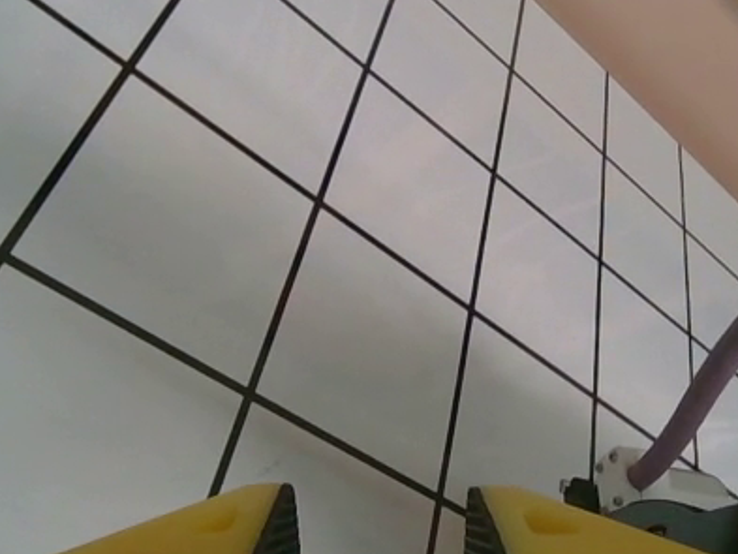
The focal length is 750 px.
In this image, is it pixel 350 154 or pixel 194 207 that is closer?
pixel 194 207

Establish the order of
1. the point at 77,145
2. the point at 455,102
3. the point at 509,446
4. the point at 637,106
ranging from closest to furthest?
the point at 77,145 → the point at 509,446 → the point at 455,102 → the point at 637,106

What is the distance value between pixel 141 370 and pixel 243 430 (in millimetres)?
44

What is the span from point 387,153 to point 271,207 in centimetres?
8.9

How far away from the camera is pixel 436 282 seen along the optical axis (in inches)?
14.63

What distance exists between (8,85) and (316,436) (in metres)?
0.173

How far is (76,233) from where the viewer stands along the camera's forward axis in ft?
0.854

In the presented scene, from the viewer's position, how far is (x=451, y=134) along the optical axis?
426 millimetres

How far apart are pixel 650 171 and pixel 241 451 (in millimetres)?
432

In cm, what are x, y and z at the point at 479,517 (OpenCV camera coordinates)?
(1.3, 2.8, 8.7)

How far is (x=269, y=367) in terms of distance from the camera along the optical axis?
0.957ft

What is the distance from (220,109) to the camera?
32.3cm

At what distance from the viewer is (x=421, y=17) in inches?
17.68

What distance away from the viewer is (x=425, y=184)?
0.394 m

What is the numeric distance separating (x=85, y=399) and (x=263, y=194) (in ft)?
0.389

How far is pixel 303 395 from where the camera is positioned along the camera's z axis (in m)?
0.297

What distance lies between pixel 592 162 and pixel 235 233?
0.310m

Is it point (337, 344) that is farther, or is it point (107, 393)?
point (337, 344)

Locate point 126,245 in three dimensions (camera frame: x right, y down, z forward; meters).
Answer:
(-0.089, -0.012, 0.272)

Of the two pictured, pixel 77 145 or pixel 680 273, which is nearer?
pixel 77 145

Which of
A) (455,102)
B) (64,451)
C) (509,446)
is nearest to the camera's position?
(64,451)

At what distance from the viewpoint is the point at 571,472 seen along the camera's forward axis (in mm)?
385

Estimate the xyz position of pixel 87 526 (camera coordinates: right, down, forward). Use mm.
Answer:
(-86, 76, 230)
